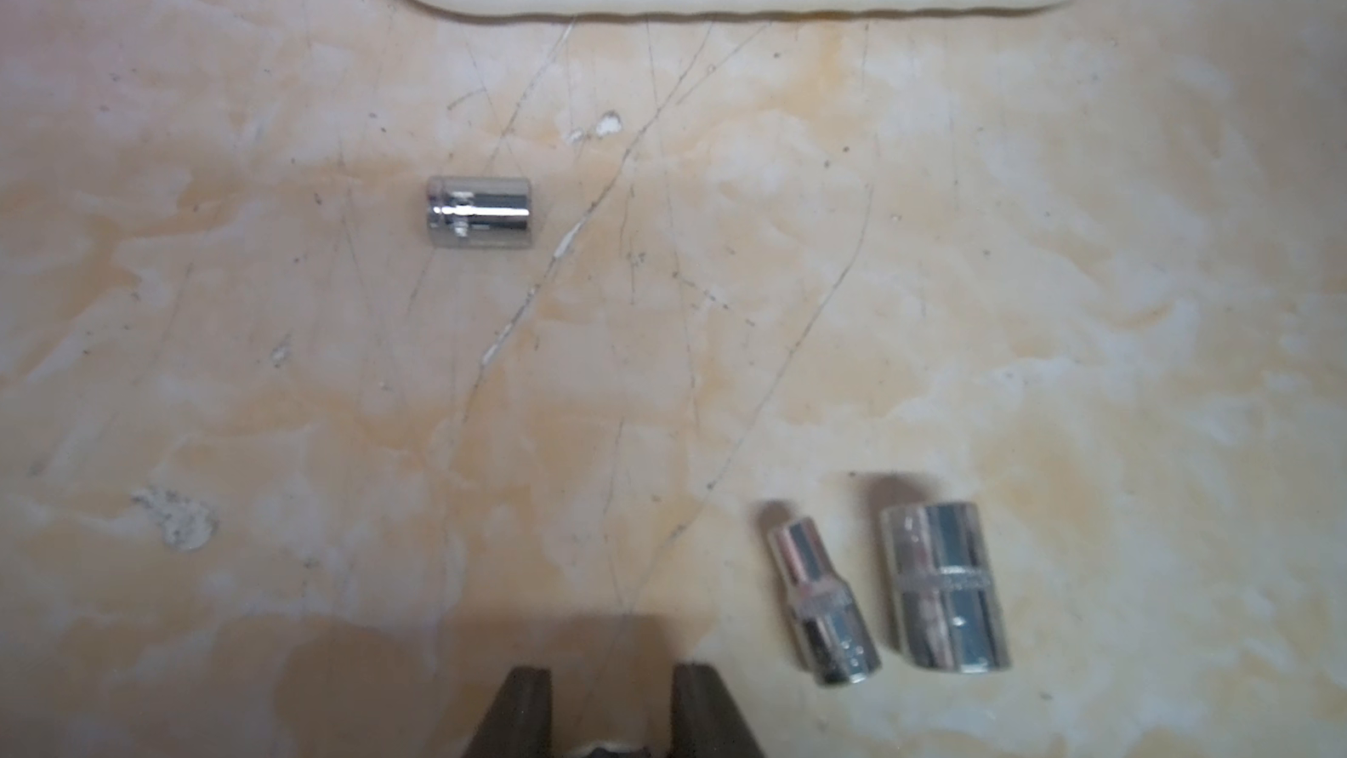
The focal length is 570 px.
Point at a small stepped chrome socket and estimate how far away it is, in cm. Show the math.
Location: (833, 638)
Opposite edges: (789, 616), (850, 590)
Size in pixels = √((850 - 789)² + (616 - 590)²) = 66 px
Real size ≈ 1.1 cm
Distance = focal length × real size / size in pixels = 570 × 1.1 / 66 = 9.5 cm
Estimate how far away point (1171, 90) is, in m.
0.161
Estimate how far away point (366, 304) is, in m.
0.121
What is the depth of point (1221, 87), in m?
0.163
